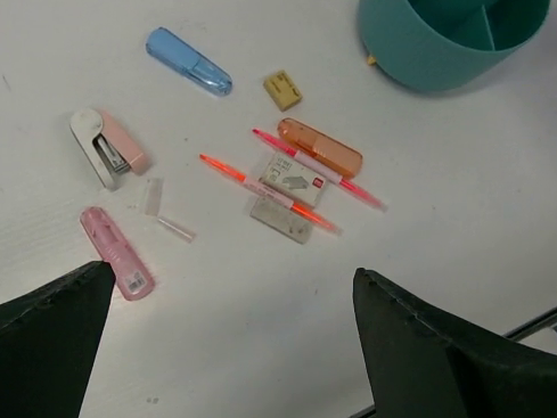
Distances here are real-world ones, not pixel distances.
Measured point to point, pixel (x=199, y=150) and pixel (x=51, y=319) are 0.308 m apart.
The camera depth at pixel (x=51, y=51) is 0.385 m.
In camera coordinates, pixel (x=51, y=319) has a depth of 0.102 m.
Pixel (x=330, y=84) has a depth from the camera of 0.443 m.
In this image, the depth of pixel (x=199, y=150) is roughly 0.399 m.
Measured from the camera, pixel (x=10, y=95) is 0.369 m away.
